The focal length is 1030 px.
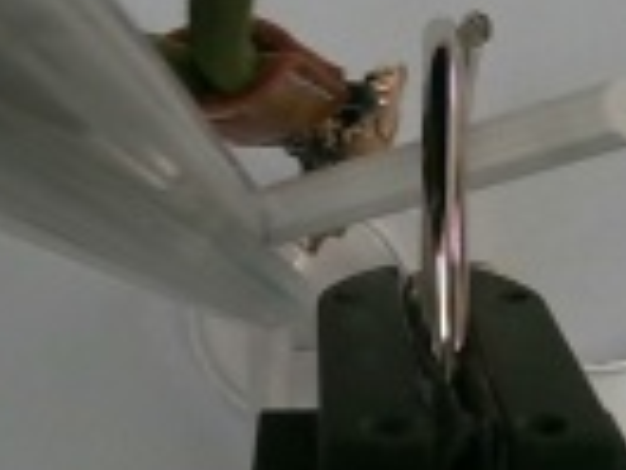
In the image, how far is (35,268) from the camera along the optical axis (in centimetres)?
28.2

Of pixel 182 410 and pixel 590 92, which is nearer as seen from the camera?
pixel 590 92

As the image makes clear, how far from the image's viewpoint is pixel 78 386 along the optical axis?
0.905 ft

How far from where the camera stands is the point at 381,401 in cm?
8.5

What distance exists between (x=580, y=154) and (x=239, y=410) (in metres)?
0.176

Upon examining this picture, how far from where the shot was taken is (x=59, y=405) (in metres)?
0.276

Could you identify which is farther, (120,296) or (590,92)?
(120,296)

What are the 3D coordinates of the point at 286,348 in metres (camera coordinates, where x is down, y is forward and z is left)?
(0.029, 0.260, 0.006)

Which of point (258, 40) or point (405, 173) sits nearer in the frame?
point (405, 173)

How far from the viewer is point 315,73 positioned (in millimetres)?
143

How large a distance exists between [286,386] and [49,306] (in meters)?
0.070

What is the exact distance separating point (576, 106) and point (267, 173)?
0.579 ft

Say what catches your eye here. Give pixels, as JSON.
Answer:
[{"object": "thin silver metal key ring", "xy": [438, 173]}]

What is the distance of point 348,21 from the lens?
0.282 meters

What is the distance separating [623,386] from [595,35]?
92 mm

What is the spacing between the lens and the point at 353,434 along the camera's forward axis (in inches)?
3.11

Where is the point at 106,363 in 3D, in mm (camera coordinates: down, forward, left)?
(35, 276, 55)

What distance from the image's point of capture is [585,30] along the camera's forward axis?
27.4 centimetres
